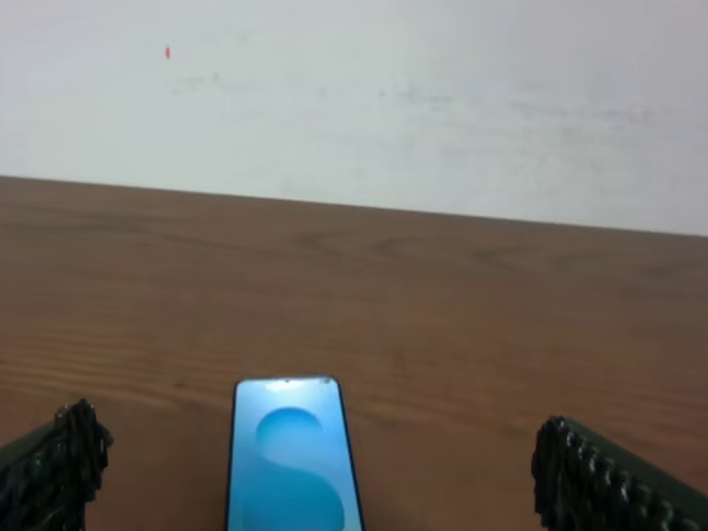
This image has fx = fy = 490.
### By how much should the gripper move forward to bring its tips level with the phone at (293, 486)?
Approximately 12.6 centimeters.

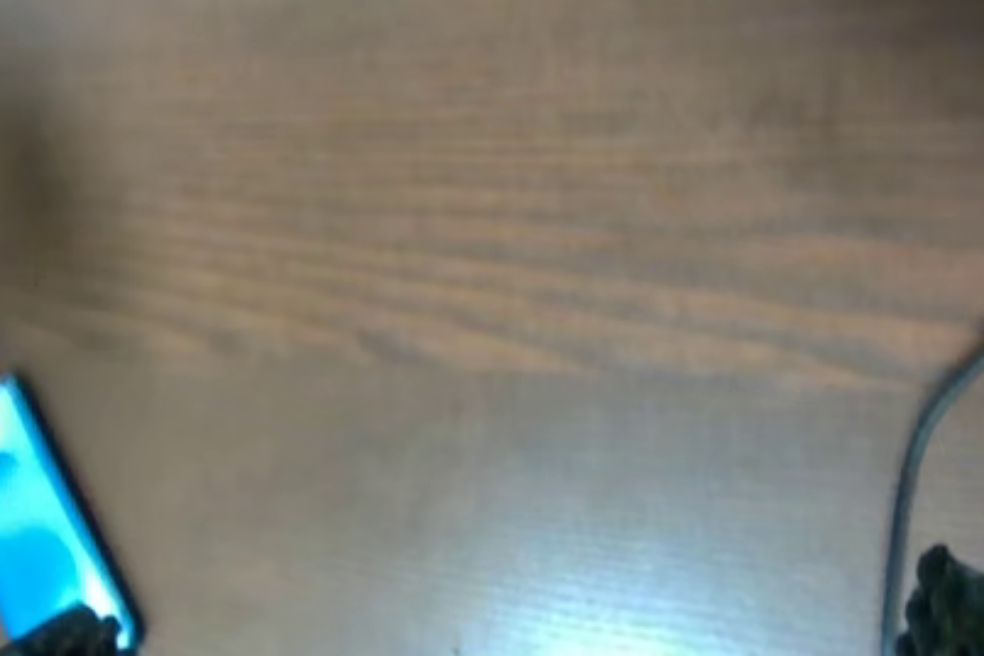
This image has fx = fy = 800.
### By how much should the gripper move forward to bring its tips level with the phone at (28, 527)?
Approximately 24.7 centimeters.

